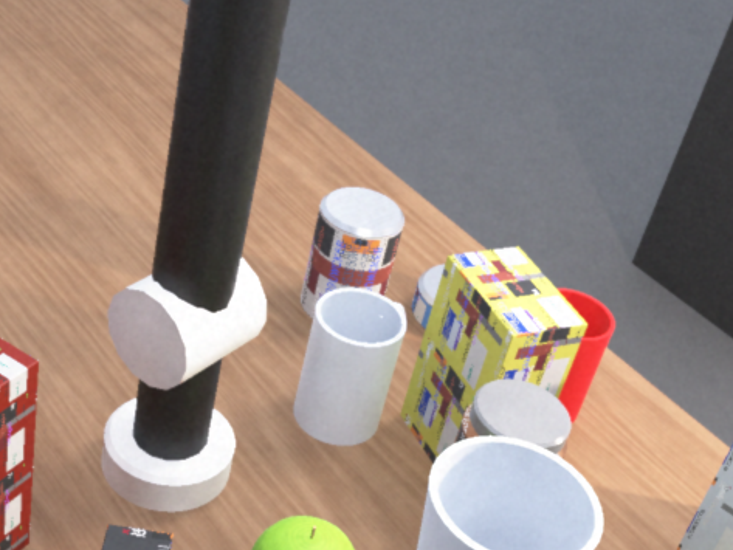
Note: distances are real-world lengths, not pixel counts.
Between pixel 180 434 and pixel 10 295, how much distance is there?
267 mm

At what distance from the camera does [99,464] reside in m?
0.879

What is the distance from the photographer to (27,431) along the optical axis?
0.737 metres

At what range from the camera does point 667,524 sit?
953 millimetres

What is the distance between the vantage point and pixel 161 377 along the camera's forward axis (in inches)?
30.88

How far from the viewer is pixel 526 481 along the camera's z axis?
56.8 centimetres

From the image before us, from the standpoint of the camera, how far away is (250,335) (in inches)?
32.24

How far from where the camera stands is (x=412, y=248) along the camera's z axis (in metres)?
1.200

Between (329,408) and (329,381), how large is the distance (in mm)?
25

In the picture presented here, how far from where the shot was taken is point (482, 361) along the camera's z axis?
0.872 metres

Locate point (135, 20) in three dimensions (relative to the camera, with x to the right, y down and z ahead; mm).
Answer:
(-287, -316, 1489)

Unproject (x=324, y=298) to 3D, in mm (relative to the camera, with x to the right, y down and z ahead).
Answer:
(-32, 18, 927)

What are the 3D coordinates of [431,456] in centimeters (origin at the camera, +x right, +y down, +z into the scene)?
(5.2, 14.4, 95.3)

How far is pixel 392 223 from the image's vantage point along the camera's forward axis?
102.2cm

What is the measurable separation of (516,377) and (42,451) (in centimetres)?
35.3
